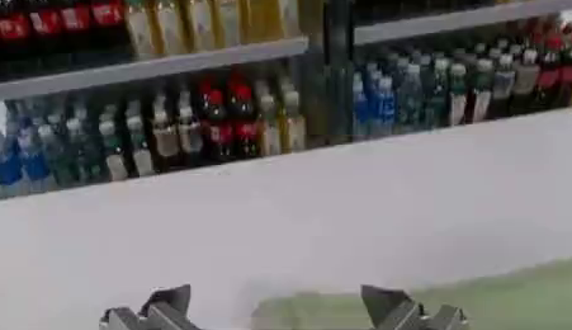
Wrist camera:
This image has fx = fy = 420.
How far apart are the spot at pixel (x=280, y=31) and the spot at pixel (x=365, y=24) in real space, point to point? 0.221 metres
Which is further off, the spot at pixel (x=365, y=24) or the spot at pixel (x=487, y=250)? the spot at pixel (x=365, y=24)
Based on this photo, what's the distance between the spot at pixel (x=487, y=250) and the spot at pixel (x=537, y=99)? 1.233 metres
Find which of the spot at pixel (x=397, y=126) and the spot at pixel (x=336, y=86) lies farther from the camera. the spot at pixel (x=397, y=126)
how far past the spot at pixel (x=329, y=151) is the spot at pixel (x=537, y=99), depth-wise 0.908 metres
